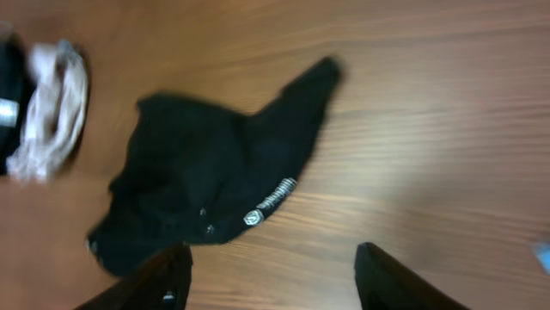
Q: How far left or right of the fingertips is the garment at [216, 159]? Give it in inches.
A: 3.6 inches left
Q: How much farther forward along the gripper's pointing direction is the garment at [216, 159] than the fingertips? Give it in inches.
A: 13.2 inches
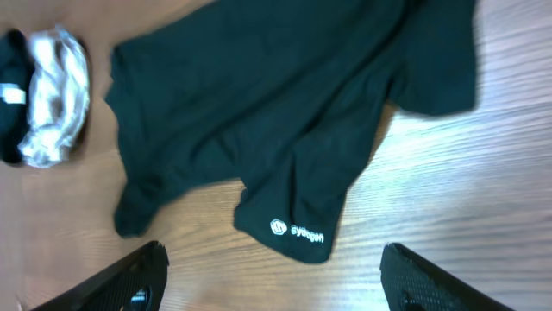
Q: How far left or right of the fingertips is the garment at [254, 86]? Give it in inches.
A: 1.1 inches left
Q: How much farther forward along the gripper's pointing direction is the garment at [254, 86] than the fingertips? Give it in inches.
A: 12.5 inches
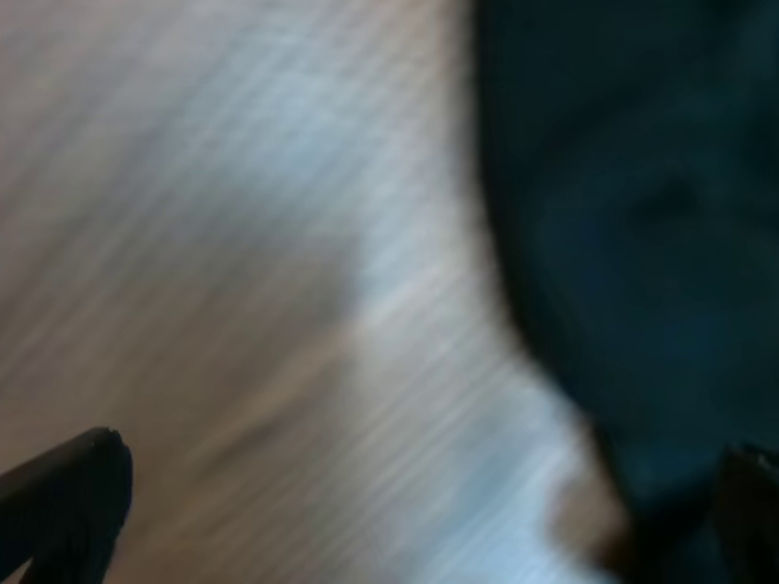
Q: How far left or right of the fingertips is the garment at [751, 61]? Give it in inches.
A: 4.6 inches right
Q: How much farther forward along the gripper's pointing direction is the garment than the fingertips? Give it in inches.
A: 6.0 inches
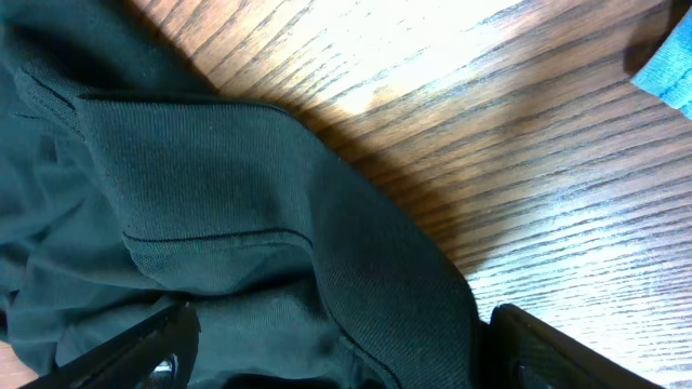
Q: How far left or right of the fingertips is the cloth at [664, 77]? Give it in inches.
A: 3.6 inches right
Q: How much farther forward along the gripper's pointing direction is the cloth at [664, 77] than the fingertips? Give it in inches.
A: 1.3 inches
